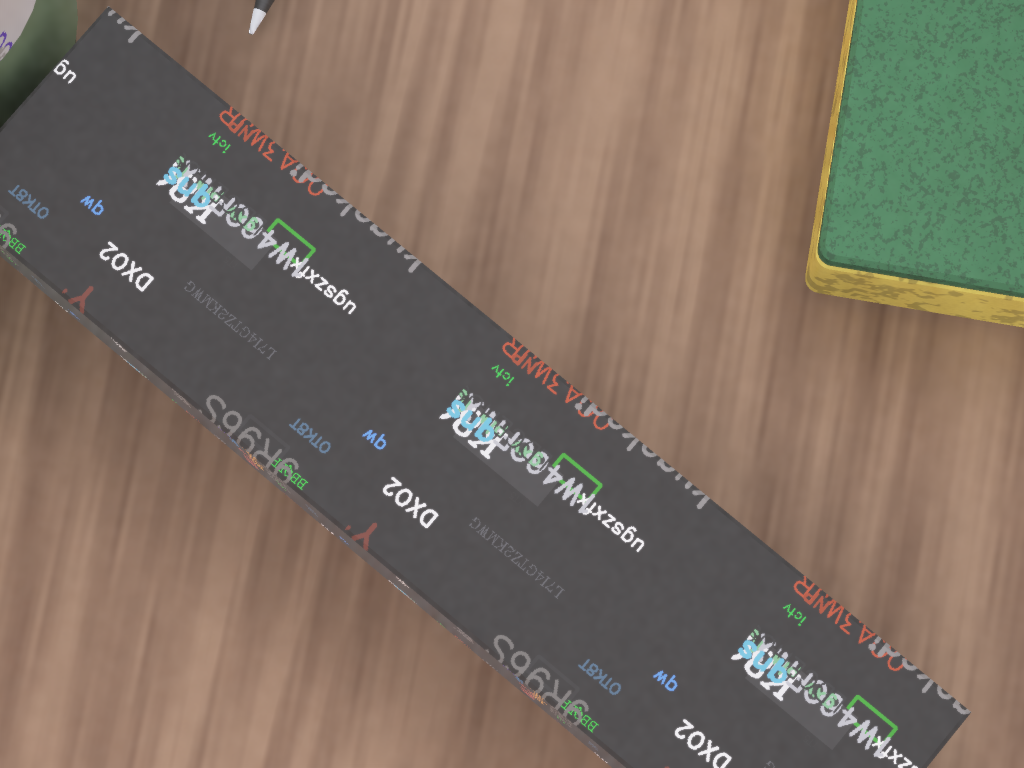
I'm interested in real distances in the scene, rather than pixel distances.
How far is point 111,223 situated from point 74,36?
59mm

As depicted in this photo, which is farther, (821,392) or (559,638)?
(821,392)

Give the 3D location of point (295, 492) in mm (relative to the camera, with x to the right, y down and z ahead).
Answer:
(-39, 19, 521)

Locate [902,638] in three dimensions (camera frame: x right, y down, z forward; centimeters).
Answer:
(7.4, 4.8, 54.9)

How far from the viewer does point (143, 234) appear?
526mm

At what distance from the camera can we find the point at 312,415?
520 millimetres

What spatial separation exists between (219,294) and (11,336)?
58mm

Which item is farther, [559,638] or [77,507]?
[77,507]

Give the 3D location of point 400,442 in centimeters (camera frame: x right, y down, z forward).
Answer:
(-2.0, 1.0, 51.9)

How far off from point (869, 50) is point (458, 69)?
3.27 inches

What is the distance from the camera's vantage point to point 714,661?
0.512 meters

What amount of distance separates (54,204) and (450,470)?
87mm

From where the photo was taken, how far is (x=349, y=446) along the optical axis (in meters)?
0.519

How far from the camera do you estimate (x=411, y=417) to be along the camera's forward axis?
1.705ft

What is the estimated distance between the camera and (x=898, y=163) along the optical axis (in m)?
0.532

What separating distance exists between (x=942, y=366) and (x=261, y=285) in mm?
133

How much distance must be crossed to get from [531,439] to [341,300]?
42 millimetres

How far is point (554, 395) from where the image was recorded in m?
0.520

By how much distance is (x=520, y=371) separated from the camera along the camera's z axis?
521mm

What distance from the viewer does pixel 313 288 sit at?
524mm
